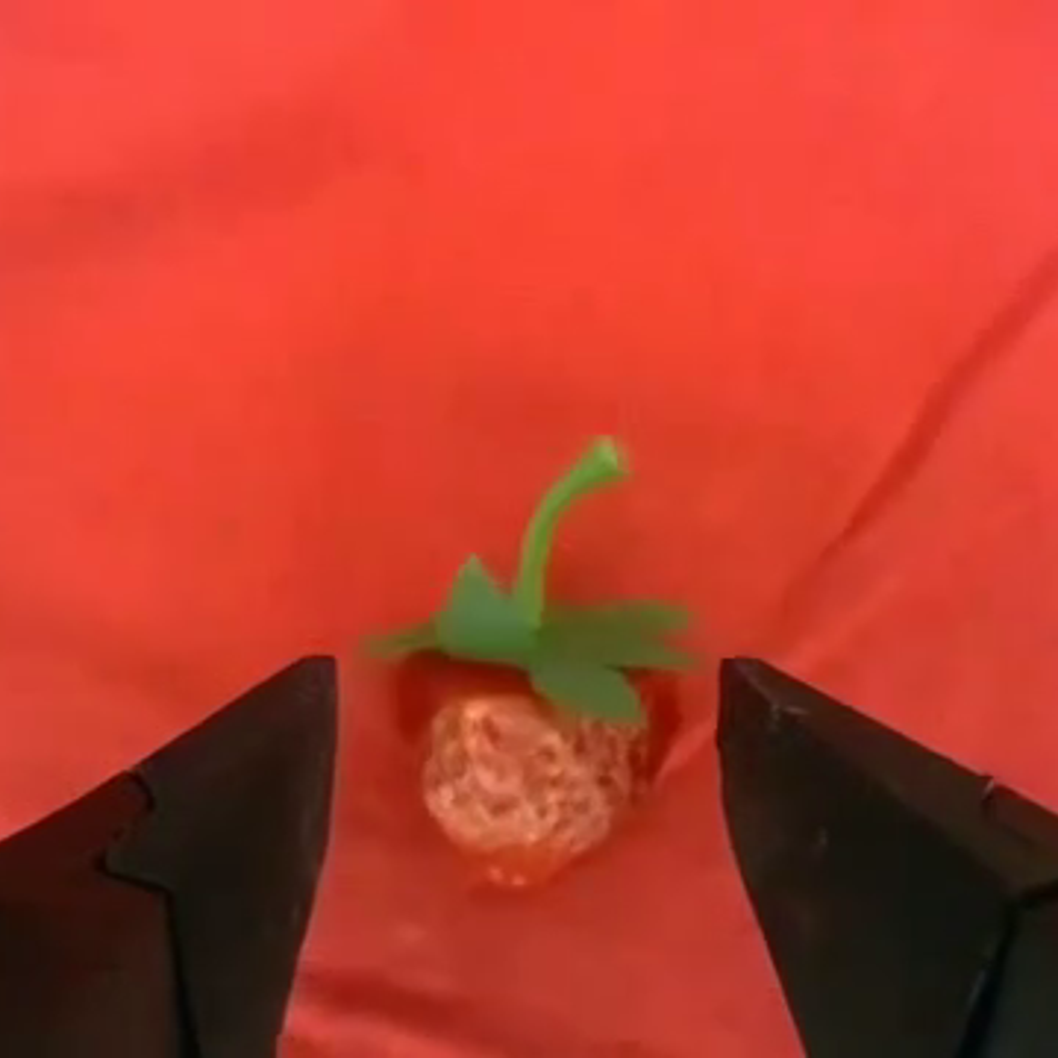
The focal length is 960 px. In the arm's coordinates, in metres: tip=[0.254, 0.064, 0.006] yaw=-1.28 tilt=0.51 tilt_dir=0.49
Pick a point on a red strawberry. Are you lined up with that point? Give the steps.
Red strawberry: at (524, 771)
Spot straight below the gripper: (525, 704)
Offset right in the image ≈ 0.000 m
Offset up in the image ≈ -0.007 m
Image right, in the arm's axes = (cos(yaw), sin(yaw)) = (cos(-1.28), sin(-1.28)) = (0.287, -0.958)
Image up, in the arm's axes = (-sin(yaw), cos(yaw)) = (0.958, 0.287)
Move = offset right × image right + offset up × image up = 0.000 × (0.287, -0.958) + (-0.007) × (0.958, 0.287) = (-0.007, -0.002) m
New position = tip + move = (0.254, 0.064) + (-0.007, -0.002) = (0.247, 0.062) m
Distance to move = √((-0.007)² + (-0.002)²) = 0.007 m
Lined up (within 0.02 m)? 0.007 < 0.02, so yes
